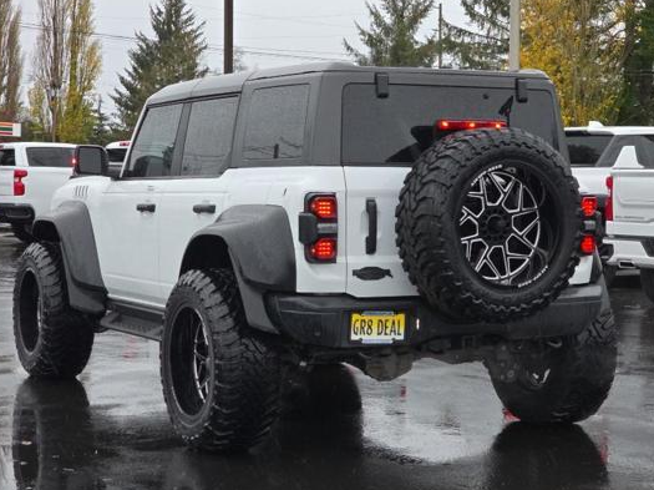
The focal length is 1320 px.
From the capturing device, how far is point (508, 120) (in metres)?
7.29

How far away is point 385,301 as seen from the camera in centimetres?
658

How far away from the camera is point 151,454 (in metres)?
6.96

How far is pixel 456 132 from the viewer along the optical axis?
6587mm

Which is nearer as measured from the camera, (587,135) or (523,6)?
(587,135)

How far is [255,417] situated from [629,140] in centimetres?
957

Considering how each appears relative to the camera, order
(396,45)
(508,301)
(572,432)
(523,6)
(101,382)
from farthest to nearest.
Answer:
(396,45), (523,6), (101,382), (572,432), (508,301)

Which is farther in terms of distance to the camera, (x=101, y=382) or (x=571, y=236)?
(x=101, y=382)

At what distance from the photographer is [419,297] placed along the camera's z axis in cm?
664

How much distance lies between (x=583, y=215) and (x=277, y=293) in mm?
1588

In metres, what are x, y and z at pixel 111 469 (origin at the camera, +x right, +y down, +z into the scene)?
(-1.07, 1.12, 6.60)

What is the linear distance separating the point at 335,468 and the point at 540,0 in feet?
99.0

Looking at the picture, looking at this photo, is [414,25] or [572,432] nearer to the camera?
[572,432]

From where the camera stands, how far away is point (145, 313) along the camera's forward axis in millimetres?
8349

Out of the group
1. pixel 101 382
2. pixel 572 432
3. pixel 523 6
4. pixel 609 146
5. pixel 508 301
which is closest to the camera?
pixel 508 301

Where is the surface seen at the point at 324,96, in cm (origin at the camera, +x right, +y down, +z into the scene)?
(-1, -76, 674)

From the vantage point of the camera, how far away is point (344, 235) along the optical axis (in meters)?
6.52

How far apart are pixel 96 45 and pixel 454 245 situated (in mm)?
57955

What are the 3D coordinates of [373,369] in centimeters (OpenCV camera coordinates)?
(24, 64, 683)

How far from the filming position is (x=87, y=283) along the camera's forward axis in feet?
29.0

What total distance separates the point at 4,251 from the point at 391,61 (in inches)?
1832

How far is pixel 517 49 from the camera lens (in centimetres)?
2186

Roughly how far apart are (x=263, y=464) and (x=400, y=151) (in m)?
1.75
